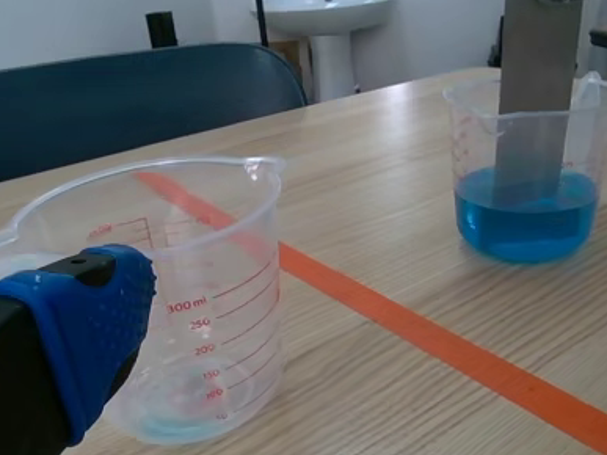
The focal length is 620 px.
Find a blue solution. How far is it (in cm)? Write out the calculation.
Position in the image: (541, 229)
Endpoints: (456, 214), (593, 217)
Apparent span = sqrt((593 - 456)^2 + (217 - 214)^2) = 137 px
Real span: about 7.3 cm
Depth = focal length * real span / apparent span = 620 * 7.3 / 137 = 33.0 cm
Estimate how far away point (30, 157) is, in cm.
59.6
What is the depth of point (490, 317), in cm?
29.6
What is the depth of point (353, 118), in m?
0.66
